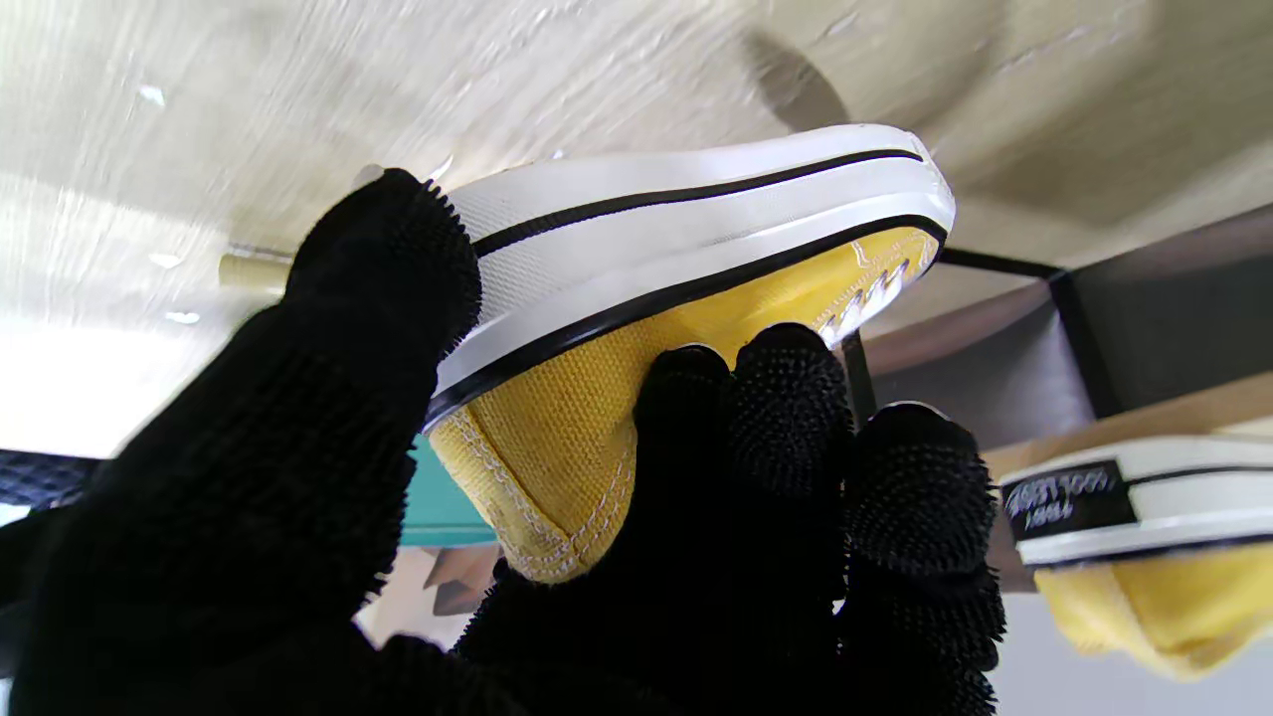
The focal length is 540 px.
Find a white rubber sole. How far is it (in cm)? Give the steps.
Location: (1195, 480)
Opposite edges: (1133, 440), (1148, 555)
Size in the image = sqrt((1148 - 1133)**2 + (555 - 440)**2) = 116 px
Actual size ~ 3.4 cm
Depth = focal length * actual size / size in the image = 540 * 3.4 / 116 = 15.8 cm
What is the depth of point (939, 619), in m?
0.092
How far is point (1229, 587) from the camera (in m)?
0.141
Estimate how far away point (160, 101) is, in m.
0.225
